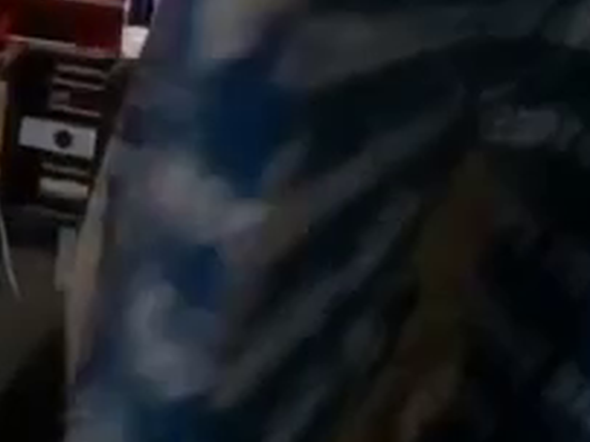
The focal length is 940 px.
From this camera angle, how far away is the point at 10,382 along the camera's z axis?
7.8 centimetres

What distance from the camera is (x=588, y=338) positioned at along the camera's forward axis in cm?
6.6

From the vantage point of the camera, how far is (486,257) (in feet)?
0.241

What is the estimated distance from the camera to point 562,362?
69 mm

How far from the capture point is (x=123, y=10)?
14.048ft
